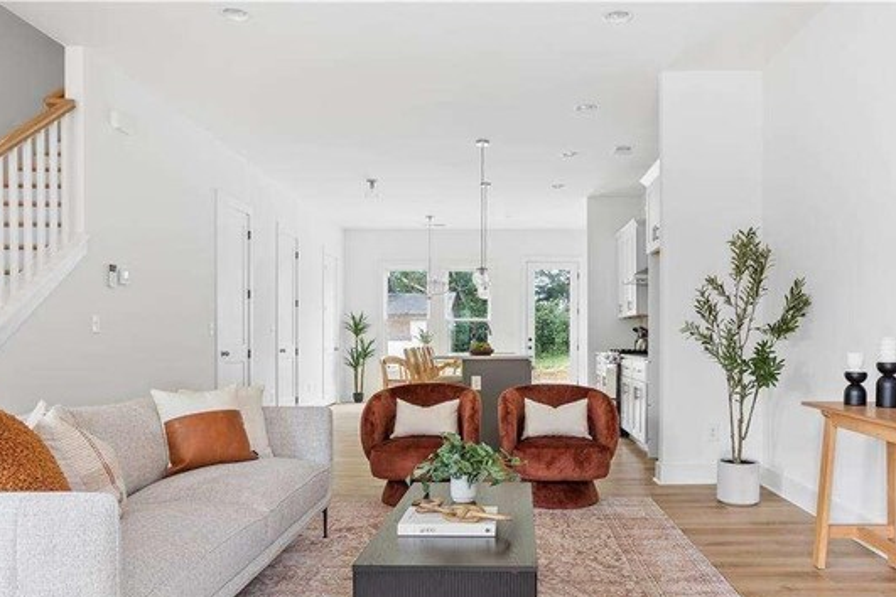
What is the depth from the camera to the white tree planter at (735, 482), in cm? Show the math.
Edge pixels: (738, 461), (738, 506)
True span across the view ≈ 29.5 cm
Apparent span = 506 − 461 = 45 px
Focal length ≈ 720 px
Depth = focal length × true span ÷ apparent span = 720 × 29.5 ÷ 45 = 472.0 cm
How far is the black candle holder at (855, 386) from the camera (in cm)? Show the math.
Edge pixels: (855, 371), (855, 406)
True span across the view ≈ 16.8 cm
Apparent span = 406 − 371 = 35 px
Depth = focal length × true span ÷ apparent span = 720 × 16.8 ÷ 35 = 345.6 cm
